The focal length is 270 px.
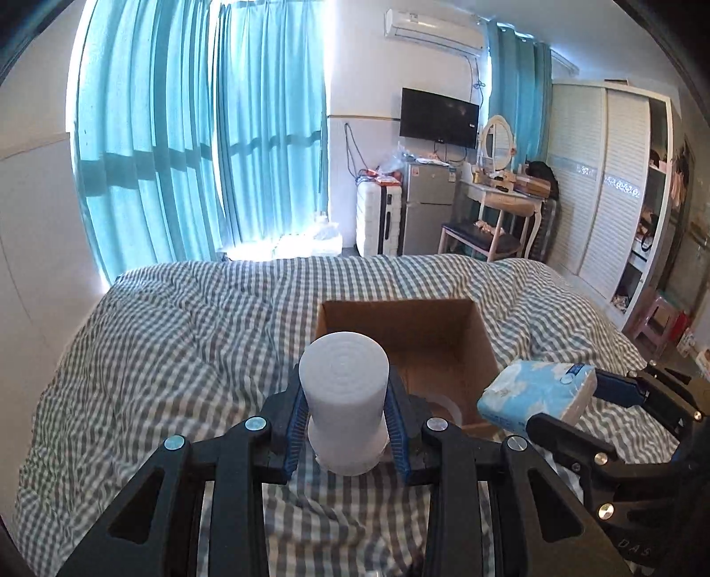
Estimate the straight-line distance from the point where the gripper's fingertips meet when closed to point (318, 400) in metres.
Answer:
0.045

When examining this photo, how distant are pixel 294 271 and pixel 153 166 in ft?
3.450

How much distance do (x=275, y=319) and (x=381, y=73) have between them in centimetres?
218.5

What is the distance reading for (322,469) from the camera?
0.288 meters

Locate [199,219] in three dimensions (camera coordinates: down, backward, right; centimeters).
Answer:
(-55.5, -154.4, -94.7)

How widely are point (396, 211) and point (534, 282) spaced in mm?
1404

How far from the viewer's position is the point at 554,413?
102 mm

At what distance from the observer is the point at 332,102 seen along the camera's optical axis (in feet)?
5.618

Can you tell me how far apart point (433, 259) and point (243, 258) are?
173.8cm

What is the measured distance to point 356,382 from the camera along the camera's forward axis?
89 mm

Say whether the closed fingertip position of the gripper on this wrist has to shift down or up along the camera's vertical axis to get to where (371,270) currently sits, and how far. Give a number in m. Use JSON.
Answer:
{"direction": "up", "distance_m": 0.112}

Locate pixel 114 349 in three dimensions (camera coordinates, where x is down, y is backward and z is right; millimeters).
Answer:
(78, -335, -391)

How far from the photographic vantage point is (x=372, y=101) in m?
1.715

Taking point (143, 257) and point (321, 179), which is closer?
point (143, 257)

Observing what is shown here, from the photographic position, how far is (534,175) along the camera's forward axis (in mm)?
1948

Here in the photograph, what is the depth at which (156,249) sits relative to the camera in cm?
107.3

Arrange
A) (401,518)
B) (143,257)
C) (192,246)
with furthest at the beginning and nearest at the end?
(192,246) > (143,257) > (401,518)

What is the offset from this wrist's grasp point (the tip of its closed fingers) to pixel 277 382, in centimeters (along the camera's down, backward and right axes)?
(8.1, -25.6, -10.0)

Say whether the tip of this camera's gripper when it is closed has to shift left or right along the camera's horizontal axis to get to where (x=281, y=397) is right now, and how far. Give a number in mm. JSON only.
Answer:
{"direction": "left", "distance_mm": 23}

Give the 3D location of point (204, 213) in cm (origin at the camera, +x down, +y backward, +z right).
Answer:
(-61.1, -159.4, -94.7)

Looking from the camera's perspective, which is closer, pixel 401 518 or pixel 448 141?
pixel 401 518

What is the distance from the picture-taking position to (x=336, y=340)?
0.331 ft

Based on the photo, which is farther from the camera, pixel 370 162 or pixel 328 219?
pixel 328 219

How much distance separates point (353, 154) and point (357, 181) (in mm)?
239

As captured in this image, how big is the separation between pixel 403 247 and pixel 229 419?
1922mm

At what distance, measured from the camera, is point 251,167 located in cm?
196.3

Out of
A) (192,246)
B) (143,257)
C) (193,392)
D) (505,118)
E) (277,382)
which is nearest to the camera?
(193,392)
